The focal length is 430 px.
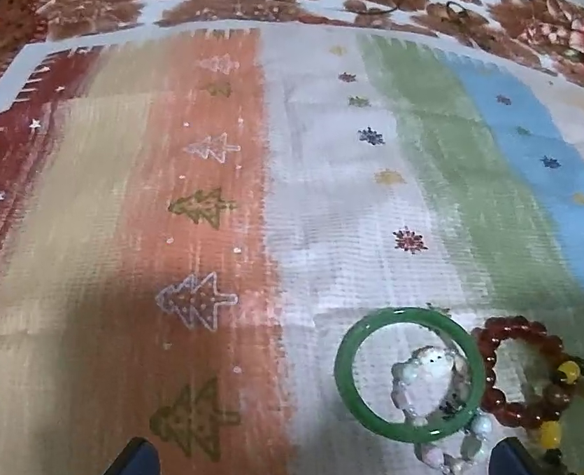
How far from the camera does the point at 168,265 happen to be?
0.24m

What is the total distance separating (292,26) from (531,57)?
1.354 feet

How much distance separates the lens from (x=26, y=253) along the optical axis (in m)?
0.24

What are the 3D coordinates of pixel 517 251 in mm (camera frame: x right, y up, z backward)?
(160, -4, -278)

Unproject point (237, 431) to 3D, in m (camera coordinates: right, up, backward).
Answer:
(-0.025, -0.085, -0.176)

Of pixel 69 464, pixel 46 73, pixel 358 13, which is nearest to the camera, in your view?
pixel 69 464

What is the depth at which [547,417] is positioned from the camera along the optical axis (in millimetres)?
183

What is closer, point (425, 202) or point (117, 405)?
point (117, 405)

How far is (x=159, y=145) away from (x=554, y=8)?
86.3 centimetres

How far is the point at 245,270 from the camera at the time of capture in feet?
0.79

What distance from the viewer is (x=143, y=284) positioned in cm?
22.8

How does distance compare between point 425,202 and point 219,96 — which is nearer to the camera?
point 425,202

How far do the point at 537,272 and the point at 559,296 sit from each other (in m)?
0.02

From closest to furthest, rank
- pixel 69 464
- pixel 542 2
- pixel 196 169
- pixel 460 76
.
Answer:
1. pixel 69 464
2. pixel 196 169
3. pixel 460 76
4. pixel 542 2

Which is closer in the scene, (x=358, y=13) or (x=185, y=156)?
(x=185, y=156)

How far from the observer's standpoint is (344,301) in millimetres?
232

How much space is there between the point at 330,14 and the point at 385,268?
1.493 feet

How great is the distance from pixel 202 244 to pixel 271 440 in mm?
122

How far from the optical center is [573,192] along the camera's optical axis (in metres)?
0.34

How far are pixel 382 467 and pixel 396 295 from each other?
0.10m

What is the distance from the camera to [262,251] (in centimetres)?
25.1

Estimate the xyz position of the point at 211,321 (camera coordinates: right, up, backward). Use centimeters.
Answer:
(-4.2, -4.2, -21.5)

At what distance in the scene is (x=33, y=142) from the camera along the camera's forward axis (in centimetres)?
31.8
